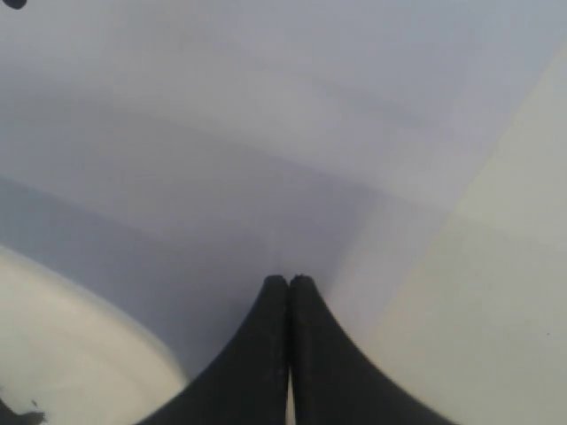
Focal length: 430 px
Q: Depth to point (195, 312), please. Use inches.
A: 4.9
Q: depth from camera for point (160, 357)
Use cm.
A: 11.3
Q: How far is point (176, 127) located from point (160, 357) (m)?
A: 0.065
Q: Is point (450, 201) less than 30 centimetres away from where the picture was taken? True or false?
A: true
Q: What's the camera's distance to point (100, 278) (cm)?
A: 12.2
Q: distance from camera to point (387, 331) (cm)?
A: 13.2
